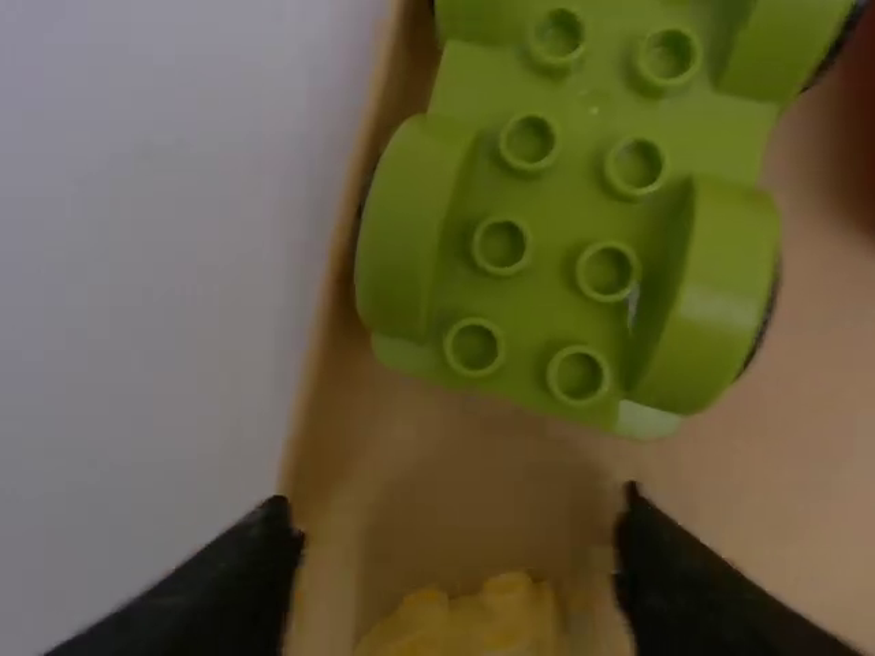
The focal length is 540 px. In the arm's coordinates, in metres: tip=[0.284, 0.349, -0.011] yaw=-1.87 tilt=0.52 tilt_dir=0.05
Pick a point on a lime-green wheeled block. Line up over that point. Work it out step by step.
Lime-green wheeled block: pixel (569, 242)
Spot straight below the gripper: (465, 504)
Error right in the picture ~ 0.021 m
Error up in the picture ~ 0.048 m
Picture right, in the arm's axes = (cos(yaw), sin(yaw)) = (cos(-1.87), sin(-1.87)) = (-0.295, -0.956)
Picture up, in the arm's axes = (-sin(yaw), cos(yaw)) = (0.956, -0.295)
Move = error right * picture right + error up * picture up = 0.021 * (-0.295, -0.956) + 0.048 * (0.956, -0.295) = (0.040, -0.034) m
Target = tip + move = (0.284, 0.349) + (0.040, -0.034) = (0.324, 0.315) m
Distance to move = sqrt(0.040**2 + (-0.034)**2) = 0.052 m
Already lined up (within 0.02 m)? 0.052 >= 0.02, so no
